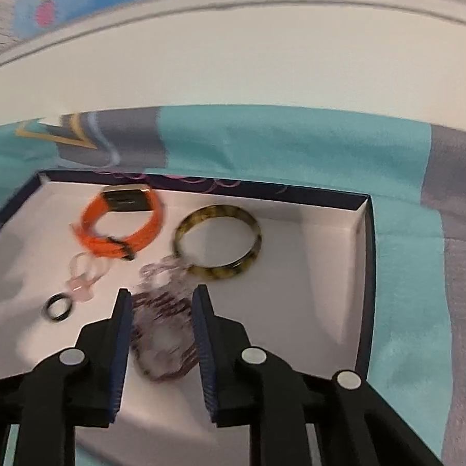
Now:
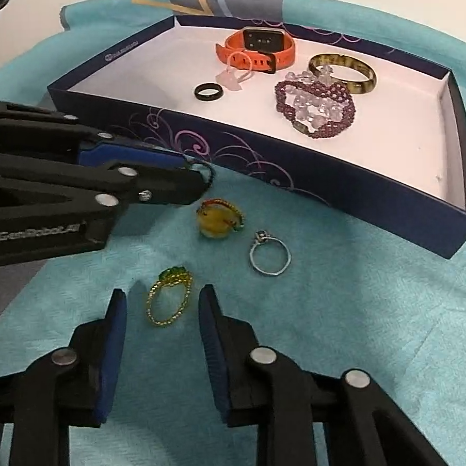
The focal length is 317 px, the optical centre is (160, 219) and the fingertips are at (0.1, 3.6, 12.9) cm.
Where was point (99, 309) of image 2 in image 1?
out of view
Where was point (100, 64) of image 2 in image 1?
out of view
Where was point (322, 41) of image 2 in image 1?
[195, 189]
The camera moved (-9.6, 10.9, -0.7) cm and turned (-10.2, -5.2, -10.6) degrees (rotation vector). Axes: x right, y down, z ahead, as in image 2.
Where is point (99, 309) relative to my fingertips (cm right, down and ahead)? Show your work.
Same point in image 1: out of view, so can't triangulate
Depth by eye ≈ 13.6 cm
Right of the camera ≈ -2.7 cm
Down from the camera ≈ 4.0 cm
Offset = (right, down, depth) − fingertips = (-2.7, 4.0, 13.6) − (0.1, 3.6, 12.9) = (-2.8, 0.4, 0.7) cm
Would the fingertips close on that exact spot? maybe
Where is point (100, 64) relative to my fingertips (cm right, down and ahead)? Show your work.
Same point in image 1: out of view, so can't triangulate
Depth by eye ≈ 26.3 cm
Right of the camera ≈ -5.5 cm
Down from the camera ≈ -14.3 cm
Offset = (right, down, depth) − fingertips = (-5.5, -14.3, 26.3) − (0.1, 3.6, 12.9) = (-5.6, -17.9, 13.4) cm
Would the fingertips close on that exact spot? no
